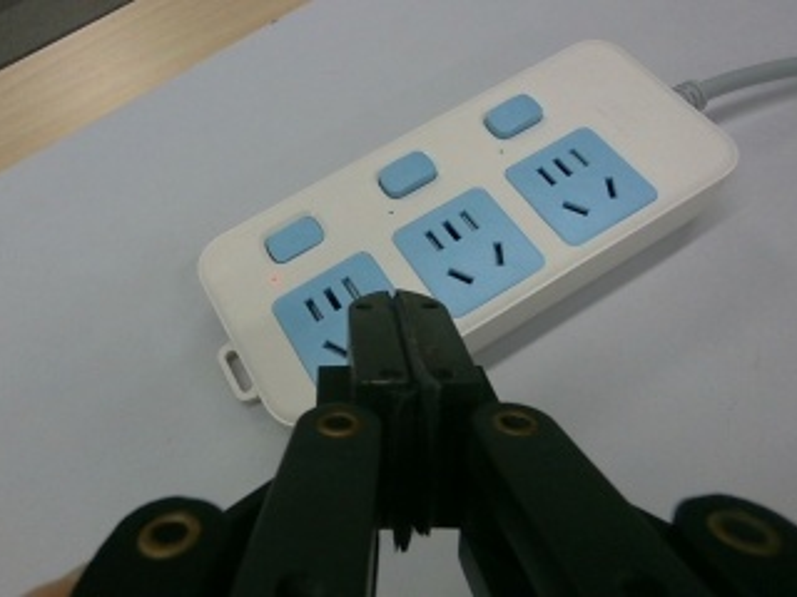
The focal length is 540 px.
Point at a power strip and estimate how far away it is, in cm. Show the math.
Location: (469, 237)
Edges: (220, 360), (691, 107)
Span in pixels = sqrt((691 - 220)^2 + (360 - 107)^2) = 535 px
True span: about 17.7 cm
Depth = focal length * true span / span in pixels = 540 * 17.7 / 535 = 17.9 cm
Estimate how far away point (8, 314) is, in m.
0.207
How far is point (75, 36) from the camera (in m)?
0.306
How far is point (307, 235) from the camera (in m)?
0.170
